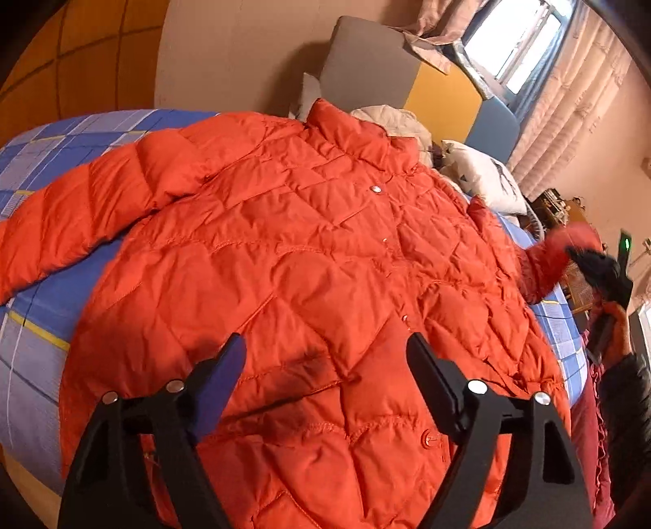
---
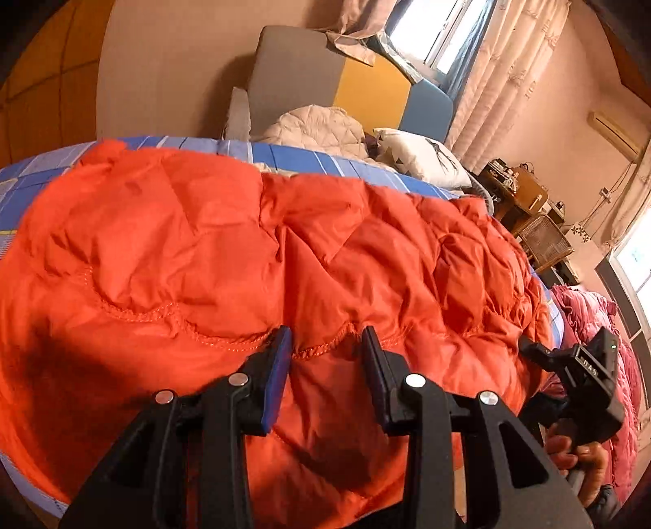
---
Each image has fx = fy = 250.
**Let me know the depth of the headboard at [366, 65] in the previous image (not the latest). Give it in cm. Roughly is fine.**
75 centimetres.

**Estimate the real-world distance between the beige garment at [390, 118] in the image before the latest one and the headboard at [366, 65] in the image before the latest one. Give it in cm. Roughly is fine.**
29 centimetres.

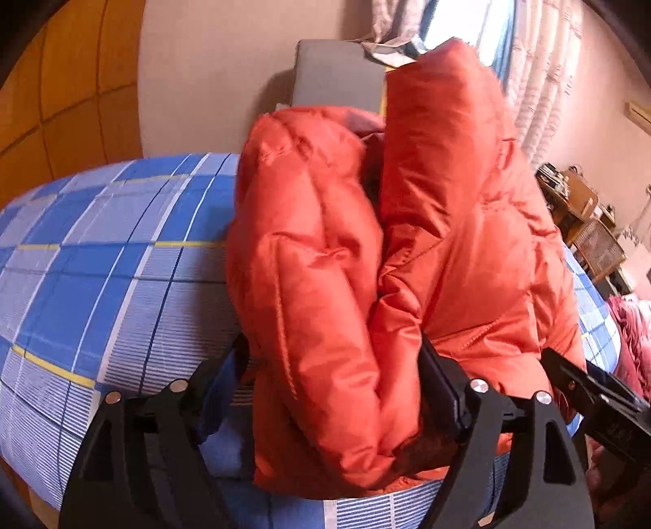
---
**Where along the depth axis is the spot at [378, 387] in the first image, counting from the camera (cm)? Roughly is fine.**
16 centimetres.

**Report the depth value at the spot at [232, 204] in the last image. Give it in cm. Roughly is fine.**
30 centimetres.

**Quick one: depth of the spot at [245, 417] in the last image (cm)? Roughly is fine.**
14 centimetres.

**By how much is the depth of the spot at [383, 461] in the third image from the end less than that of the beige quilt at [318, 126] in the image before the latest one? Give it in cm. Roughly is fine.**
69 centimetres.

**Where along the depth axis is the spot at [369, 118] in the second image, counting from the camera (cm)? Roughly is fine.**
103 centimetres.

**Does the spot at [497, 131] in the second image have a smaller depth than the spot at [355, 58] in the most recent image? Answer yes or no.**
No.

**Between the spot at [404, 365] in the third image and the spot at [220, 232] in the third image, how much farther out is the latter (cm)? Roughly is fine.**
18 centimetres.

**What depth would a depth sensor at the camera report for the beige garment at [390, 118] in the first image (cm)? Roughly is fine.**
78 centimetres.

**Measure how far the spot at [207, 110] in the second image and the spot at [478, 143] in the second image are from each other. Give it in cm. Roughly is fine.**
176 centimetres.

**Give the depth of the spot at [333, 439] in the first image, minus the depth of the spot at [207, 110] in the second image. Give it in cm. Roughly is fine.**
-90 centimetres.

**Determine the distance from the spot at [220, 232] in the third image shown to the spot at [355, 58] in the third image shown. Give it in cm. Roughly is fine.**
103 centimetres.

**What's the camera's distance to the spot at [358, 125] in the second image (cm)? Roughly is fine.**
93 centimetres.

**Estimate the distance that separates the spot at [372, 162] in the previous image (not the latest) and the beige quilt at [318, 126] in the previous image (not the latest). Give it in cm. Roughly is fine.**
25 centimetres.

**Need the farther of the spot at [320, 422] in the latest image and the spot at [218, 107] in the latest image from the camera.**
The spot at [218, 107] in the latest image.

